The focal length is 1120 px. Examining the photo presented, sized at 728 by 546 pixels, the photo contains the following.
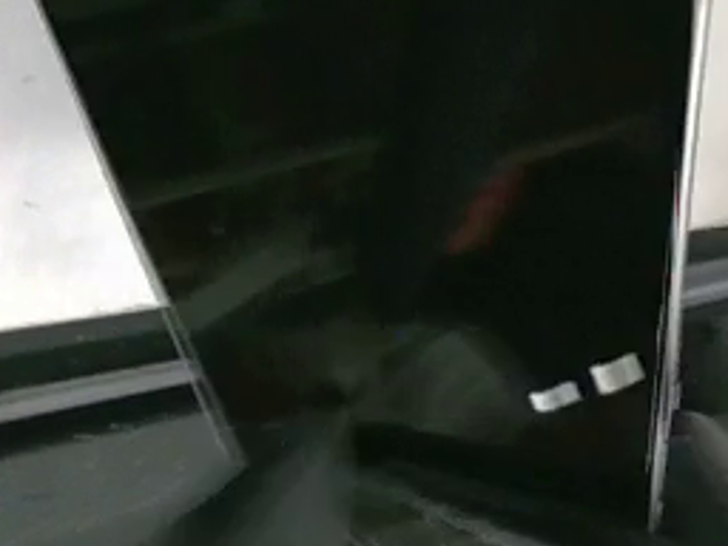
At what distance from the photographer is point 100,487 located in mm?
313

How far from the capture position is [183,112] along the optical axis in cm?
12.5

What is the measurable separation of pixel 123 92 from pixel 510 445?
7.4 centimetres

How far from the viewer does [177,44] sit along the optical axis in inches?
4.57

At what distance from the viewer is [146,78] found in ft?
0.397

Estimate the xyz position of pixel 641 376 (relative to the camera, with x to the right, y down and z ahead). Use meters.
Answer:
(0.037, 0.014, 0.144)

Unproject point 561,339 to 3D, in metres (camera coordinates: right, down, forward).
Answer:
(0.026, 0.009, 0.143)

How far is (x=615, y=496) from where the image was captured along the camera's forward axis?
163 mm

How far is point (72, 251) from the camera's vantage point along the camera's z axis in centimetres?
25.5

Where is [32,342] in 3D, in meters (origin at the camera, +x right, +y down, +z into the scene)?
(-0.075, 0.016, 0.267)

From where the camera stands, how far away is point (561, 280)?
0.134 m

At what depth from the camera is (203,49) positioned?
0.117 metres

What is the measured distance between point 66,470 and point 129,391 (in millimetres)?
26

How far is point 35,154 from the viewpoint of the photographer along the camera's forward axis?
23.2 centimetres

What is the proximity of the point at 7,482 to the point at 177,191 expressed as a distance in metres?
0.175
